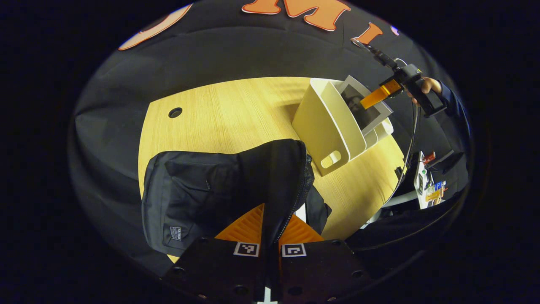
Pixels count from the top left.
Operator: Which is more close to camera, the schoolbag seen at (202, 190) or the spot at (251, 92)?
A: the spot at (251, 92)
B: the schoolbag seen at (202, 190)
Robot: B
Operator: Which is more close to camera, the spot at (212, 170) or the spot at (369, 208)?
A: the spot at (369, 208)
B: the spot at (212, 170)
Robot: B
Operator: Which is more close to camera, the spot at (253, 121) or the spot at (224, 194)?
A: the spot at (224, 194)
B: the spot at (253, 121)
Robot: A
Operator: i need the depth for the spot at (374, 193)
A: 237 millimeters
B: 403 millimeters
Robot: B
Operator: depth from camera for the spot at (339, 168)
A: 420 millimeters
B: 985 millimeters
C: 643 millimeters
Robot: A
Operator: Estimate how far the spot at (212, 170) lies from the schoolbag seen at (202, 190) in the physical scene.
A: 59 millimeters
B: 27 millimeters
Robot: A
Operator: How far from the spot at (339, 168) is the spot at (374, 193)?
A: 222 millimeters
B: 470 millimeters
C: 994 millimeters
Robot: A
